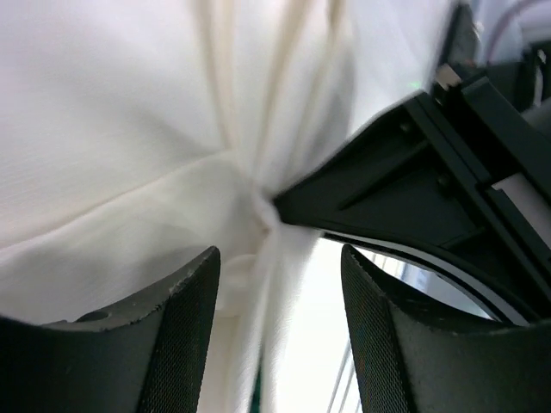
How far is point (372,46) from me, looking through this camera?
0.24 m
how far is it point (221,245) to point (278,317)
0.05 m
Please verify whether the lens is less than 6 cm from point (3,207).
nope
